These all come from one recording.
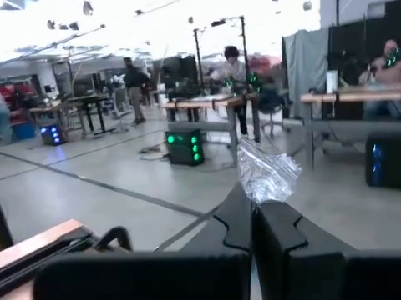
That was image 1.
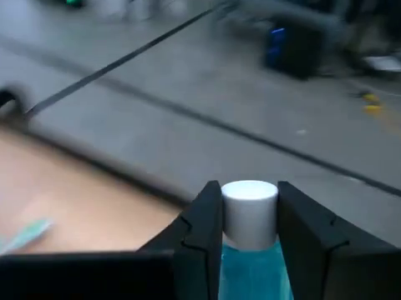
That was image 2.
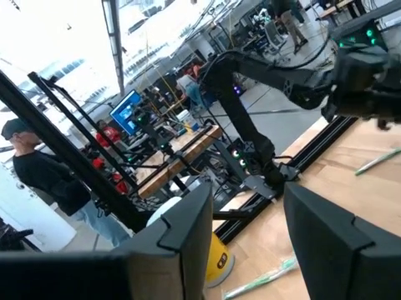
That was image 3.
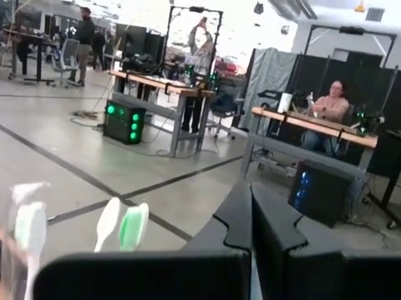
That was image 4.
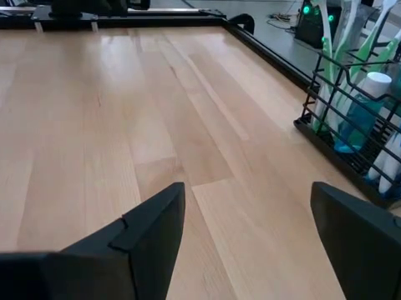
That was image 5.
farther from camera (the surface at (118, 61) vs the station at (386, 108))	The surface at (118, 61).
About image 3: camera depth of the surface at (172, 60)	5.3m.
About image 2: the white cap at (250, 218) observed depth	0.1m.
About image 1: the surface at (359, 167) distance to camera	2.8m.
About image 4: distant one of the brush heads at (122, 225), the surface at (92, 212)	The surface at (92, 212).
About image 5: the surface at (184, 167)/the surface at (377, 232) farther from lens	The surface at (184, 167).
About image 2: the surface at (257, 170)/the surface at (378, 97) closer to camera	The surface at (257, 170).
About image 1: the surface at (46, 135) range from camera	6.1m.
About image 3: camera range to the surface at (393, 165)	0.6m.
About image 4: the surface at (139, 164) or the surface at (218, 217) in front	The surface at (218, 217).
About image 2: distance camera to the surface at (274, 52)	2.5m.
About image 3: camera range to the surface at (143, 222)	0.7m.
